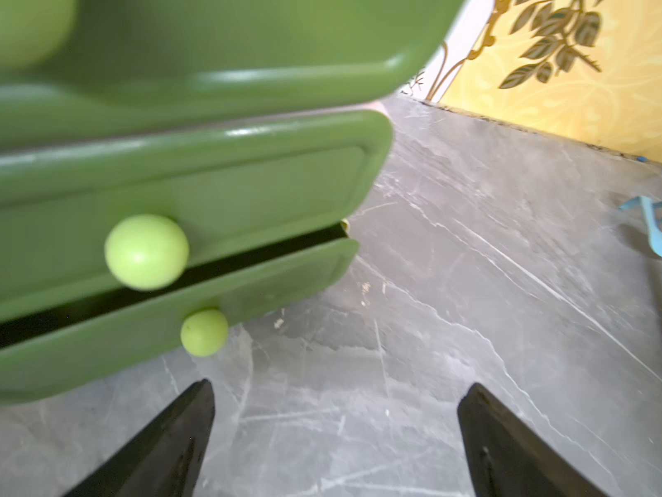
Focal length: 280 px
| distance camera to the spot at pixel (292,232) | 0.14 m |
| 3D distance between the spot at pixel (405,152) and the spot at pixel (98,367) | 0.31 m |
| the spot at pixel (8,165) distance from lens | 0.06 m |
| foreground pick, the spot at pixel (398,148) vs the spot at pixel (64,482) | The spot at pixel (64,482) |
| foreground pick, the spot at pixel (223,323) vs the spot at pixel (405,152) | The spot at pixel (223,323) |
